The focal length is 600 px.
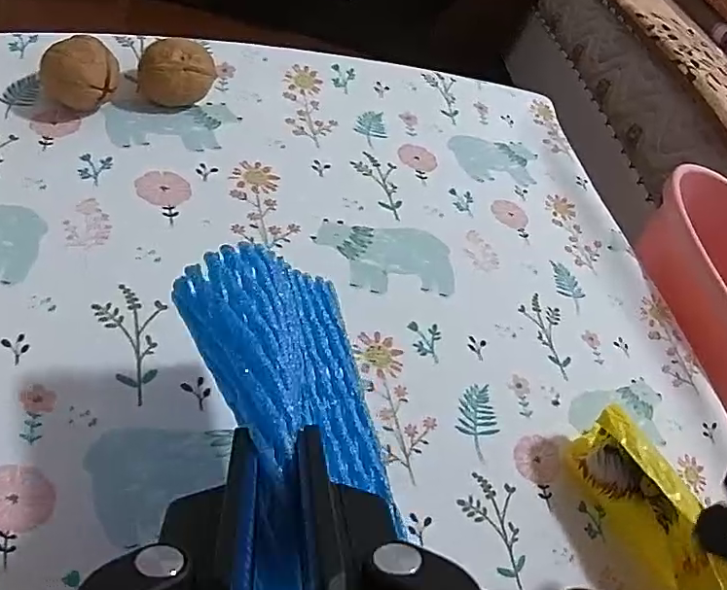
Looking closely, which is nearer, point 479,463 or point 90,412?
point 90,412

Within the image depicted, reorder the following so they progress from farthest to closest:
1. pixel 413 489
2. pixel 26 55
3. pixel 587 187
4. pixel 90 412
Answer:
pixel 587 187
pixel 26 55
pixel 413 489
pixel 90 412

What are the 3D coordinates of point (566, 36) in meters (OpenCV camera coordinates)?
(0.462, -0.560, 1.182)

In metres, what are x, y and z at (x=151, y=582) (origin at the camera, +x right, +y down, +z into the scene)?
(-0.028, 0.040, 0.072)

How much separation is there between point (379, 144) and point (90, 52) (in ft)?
0.51

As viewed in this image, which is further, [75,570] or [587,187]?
[587,187]

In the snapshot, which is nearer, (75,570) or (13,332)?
(75,570)

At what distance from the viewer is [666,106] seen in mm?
857

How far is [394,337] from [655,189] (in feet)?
2.62

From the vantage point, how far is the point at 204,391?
0.19 m

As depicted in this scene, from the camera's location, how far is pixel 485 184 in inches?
12.92

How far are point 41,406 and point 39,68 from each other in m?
0.16

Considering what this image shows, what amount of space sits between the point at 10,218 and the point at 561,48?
1267 mm

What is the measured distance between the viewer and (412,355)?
0.765 feet

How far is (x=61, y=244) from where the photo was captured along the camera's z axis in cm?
20.1

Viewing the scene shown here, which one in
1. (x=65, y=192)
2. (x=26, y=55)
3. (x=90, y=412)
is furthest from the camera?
(x=26, y=55)

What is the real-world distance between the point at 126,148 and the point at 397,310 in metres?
0.14

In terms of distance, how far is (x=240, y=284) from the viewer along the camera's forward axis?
139 mm

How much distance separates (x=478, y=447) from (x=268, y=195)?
13.8cm

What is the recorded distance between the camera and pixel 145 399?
17.9 cm

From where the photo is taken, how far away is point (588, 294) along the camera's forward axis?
30.3cm

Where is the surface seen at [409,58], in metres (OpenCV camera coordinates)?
(0.127, -0.589, 1.424)

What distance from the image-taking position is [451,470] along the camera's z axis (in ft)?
0.68
